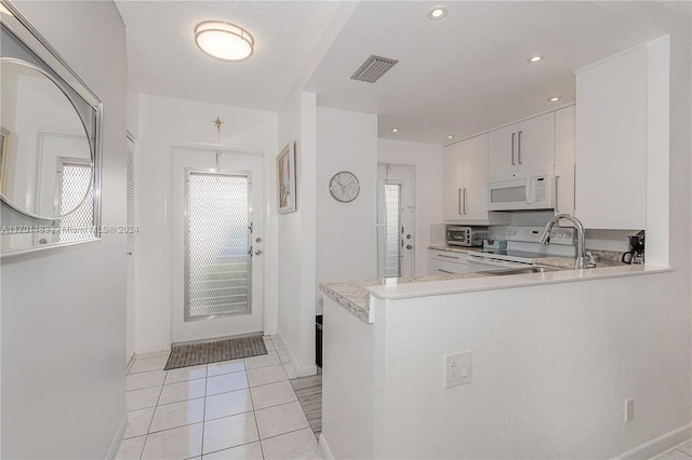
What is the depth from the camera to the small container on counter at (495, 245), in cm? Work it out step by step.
Edges: (482, 245), (507, 245)
True size parallel to the image plane ≈ 29.3 cm
Size in pixels = 507 - 482 = 25 px
Focal length ≈ 300 px
Depth = focal length · true size / size in pixels = 300 · 29.3 / 25 = 351.6 cm
